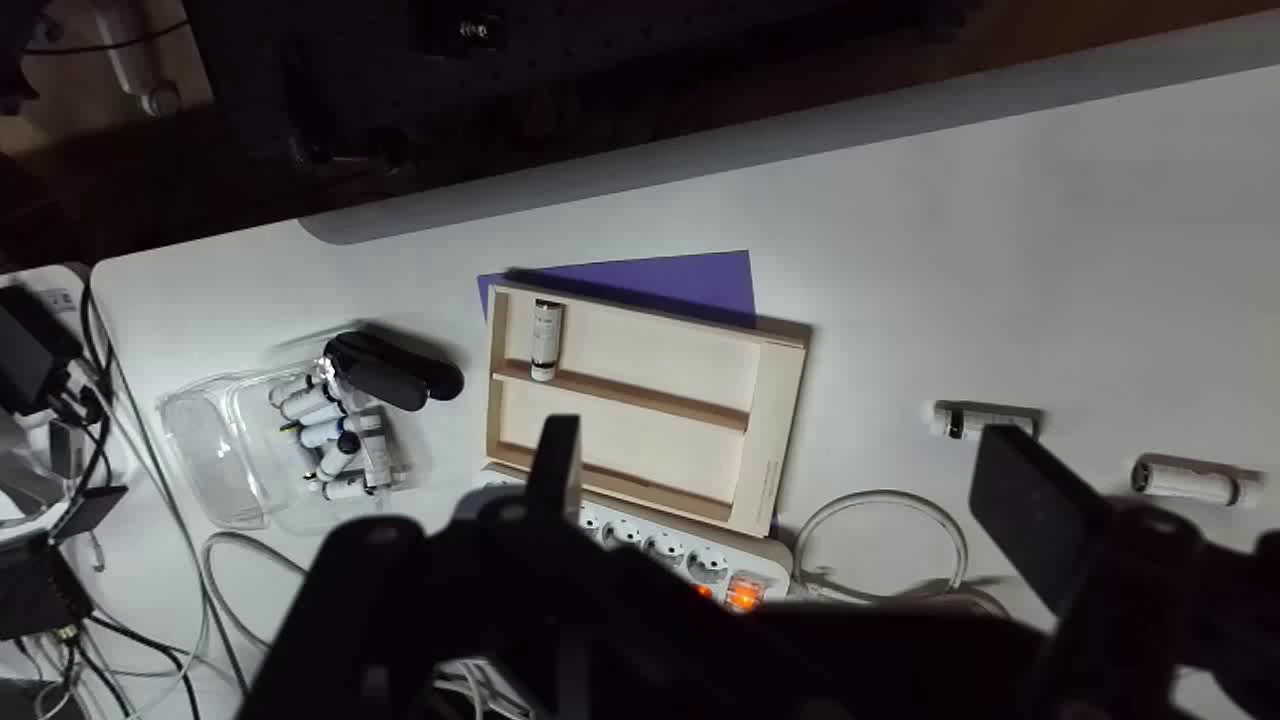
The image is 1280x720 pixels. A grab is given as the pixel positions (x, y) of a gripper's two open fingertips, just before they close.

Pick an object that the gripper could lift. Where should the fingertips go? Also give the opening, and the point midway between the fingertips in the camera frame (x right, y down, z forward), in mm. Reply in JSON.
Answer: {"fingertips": [[915, 417], [975, 419]], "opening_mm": 46, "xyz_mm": [248, 45, 606]}

